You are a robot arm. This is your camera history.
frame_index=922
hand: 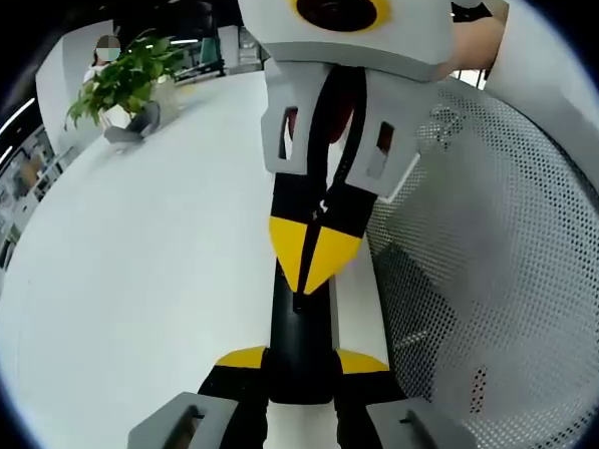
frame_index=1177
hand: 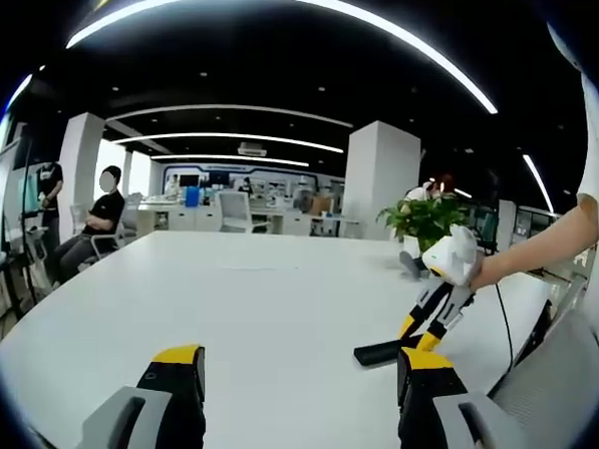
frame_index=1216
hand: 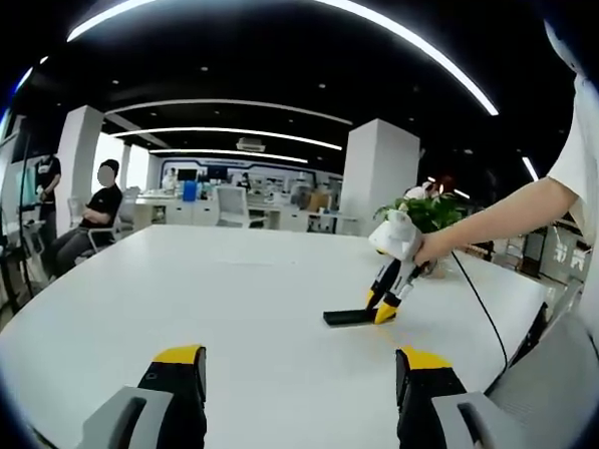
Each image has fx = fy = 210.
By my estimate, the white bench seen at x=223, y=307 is 36 cm from the camera.
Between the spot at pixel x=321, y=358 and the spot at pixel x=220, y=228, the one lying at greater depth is the spot at pixel x=220, y=228.
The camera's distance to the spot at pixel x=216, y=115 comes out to 387 cm.
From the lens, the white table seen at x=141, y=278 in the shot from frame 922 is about 16 cm away.
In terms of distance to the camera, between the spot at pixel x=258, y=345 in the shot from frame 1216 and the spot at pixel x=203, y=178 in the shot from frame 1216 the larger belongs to the spot at pixel x=203, y=178 in the shot from frame 1216.
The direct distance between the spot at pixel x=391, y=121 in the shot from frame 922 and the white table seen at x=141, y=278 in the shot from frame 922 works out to 23 cm.
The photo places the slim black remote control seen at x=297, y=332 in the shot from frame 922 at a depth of 12 cm.
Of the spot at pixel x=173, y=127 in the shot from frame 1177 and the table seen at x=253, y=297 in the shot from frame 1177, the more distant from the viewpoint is the spot at pixel x=173, y=127 in the shot from frame 1177.
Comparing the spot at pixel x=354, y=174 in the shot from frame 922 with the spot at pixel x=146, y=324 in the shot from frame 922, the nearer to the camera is the spot at pixel x=354, y=174 in the shot from frame 922.
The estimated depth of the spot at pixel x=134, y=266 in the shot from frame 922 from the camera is 17 cm.
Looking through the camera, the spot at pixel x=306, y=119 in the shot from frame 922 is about 9 cm away.
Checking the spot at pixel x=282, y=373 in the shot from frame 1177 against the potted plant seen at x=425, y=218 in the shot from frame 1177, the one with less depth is the spot at pixel x=282, y=373 in the shot from frame 1177.
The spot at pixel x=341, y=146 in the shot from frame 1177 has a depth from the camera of 508 cm.
